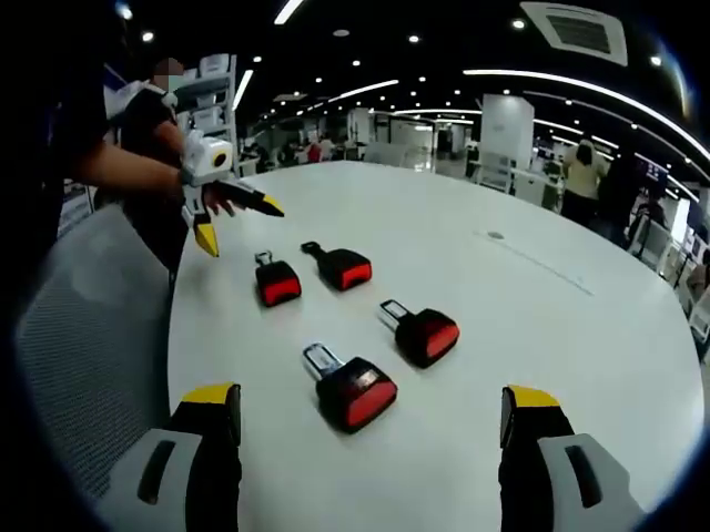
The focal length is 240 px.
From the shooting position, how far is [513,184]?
2.53 meters

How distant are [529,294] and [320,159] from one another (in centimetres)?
543.1

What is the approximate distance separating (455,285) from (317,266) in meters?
0.20

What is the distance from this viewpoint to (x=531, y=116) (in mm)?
3022

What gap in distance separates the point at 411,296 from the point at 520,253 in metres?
0.29

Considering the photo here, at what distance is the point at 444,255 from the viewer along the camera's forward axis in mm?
379

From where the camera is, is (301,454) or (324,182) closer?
(301,454)

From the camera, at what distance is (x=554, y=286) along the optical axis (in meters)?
0.31

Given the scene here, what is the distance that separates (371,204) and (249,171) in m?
4.22

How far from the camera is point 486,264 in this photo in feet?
1.18

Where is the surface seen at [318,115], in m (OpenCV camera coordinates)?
(-1.204, -4.377, 5.372)

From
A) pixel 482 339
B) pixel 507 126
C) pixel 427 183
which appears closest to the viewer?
pixel 482 339

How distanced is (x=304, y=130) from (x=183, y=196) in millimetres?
6385

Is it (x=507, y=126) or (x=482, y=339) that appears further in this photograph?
(x=507, y=126)

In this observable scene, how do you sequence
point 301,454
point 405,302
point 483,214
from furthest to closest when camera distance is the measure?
point 483,214 > point 405,302 > point 301,454

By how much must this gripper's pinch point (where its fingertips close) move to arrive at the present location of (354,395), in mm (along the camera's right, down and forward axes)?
(-9, 21, 19)

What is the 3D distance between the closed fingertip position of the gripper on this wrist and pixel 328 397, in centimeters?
4.7

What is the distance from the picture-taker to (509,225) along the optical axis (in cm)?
52.7

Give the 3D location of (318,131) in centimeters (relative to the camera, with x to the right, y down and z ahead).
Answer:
(-116.4, -381.4, 539.4)

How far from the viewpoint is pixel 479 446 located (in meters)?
0.13

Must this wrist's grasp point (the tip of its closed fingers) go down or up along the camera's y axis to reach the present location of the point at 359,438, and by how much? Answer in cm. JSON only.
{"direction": "down", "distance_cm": 6.3}

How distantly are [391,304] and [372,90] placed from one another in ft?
22.37

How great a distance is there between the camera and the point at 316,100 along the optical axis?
5105 millimetres

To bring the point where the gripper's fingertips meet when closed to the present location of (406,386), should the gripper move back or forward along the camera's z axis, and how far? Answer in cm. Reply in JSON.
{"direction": "forward", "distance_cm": 6.0}

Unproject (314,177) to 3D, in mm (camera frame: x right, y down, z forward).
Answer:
(-230, -460, 1048)

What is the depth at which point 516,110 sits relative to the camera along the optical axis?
3.12 meters

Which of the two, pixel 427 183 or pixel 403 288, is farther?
pixel 427 183
